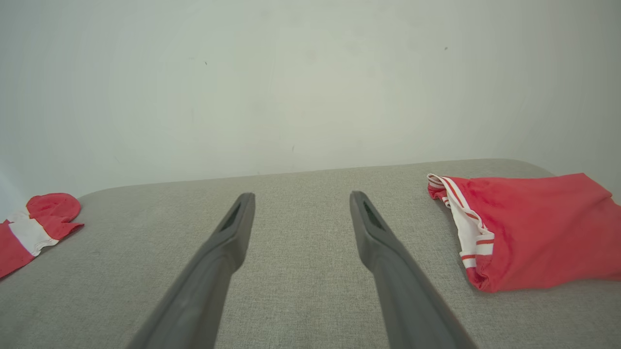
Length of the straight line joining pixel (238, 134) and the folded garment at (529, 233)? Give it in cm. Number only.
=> 64.4
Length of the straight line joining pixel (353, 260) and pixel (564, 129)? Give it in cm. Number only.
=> 70.6
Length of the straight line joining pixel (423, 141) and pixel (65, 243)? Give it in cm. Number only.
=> 77.5
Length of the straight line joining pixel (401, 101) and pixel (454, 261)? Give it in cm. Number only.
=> 45.8
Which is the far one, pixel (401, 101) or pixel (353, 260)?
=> pixel (401, 101)
